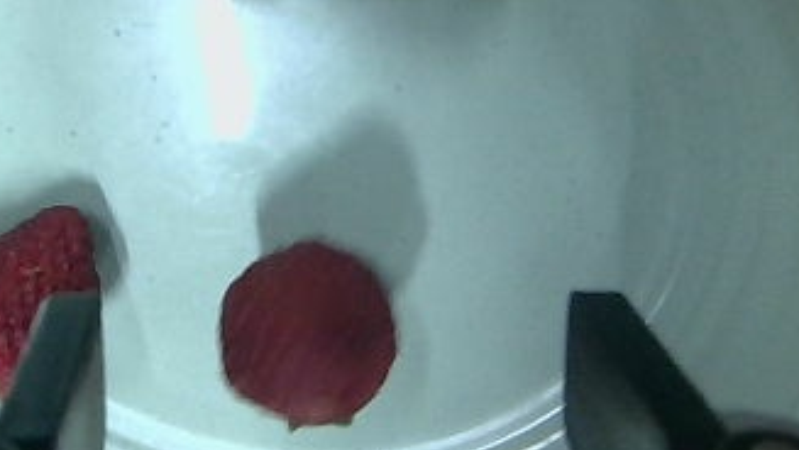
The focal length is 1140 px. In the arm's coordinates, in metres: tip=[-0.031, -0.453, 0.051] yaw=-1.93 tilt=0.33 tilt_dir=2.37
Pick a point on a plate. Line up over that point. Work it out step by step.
Plate: pixel (626, 52)
Going straight down, the gripper lands at: (361, 152)
Offset right in the image: about 0.042 m
Offset up in the image: about 0.024 m
Image right, in the arm's axes = (cos(yaw), sin(yaw)) = (cos(-1.93), sin(-1.93)) = (-0.352, -0.936)
Image up, in the arm's axes = (-sin(yaw), cos(yaw)) = (0.936, -0.352)
Move = offset right * image right + offset up * image up = 0.042 * (-0.352, -0.936) + 0.024 * (0.936, -0.352) = (0.008, -0.048) m
New position = tip + move = (-0.031, -0.453) + (0.008, -0.048) = (-0.023, -0.501) m
Distance to move = sqrt(0.008^2 + (-0.048)^2) = 0.049 m
Lined up before the move (within 0.02 m)? 0.049 >= 0.02, so no
